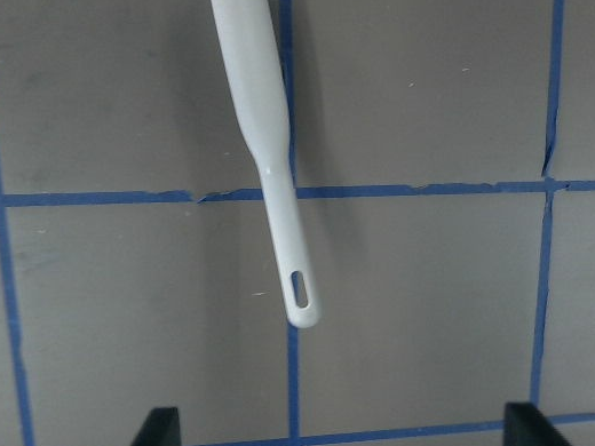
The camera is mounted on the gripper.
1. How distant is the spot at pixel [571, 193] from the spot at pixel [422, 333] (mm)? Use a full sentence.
The 3D distance between the spot at pixel [422, 333] and the spot at pixel [571, 193] comes to 188 mm.
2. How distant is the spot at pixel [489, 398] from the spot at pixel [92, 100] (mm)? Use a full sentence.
The 3D distance between the spot at pixel [92, 100] and the spot at pixel [489, 398] comes to 452 mm.
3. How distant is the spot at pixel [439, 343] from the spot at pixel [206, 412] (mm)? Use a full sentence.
The 3D distance between the spot at pixel [206, 412] and the spot at pixel [439, 343] comes to 226 mm.
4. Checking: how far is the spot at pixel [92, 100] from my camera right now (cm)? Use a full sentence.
Along the camera's viewing axis, the spot at pixel [92, 100] is 42.3 cm out.
